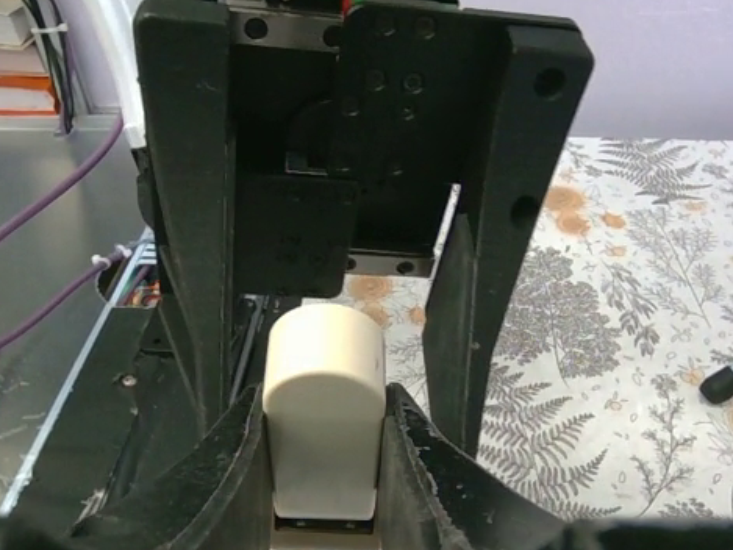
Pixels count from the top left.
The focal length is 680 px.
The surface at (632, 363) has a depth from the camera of 51 centimeters.
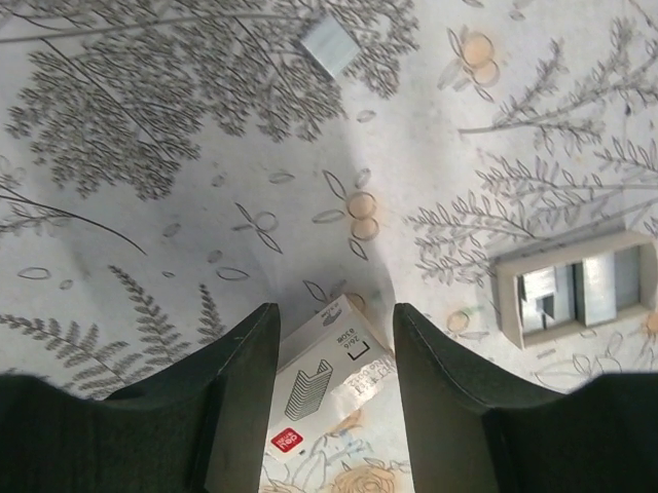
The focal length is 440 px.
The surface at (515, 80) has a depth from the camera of 14 centimeters.
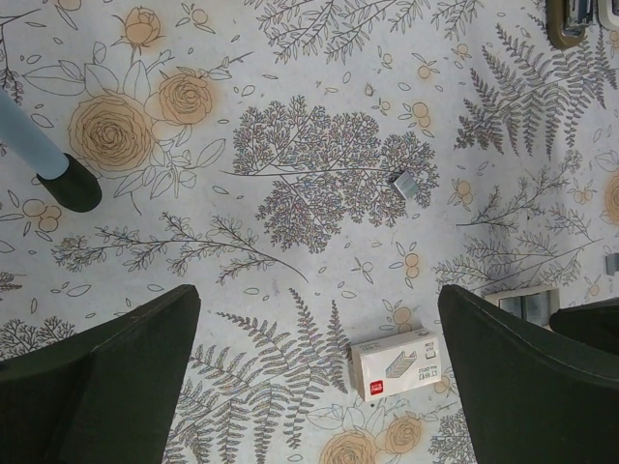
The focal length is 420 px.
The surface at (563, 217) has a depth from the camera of 30 centimeters.
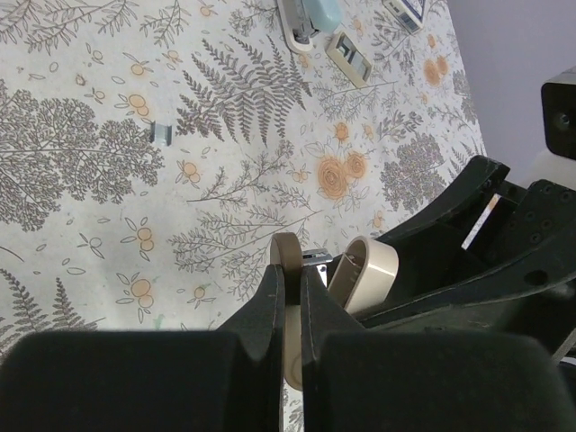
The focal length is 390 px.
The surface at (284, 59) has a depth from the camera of 38 centimeters.
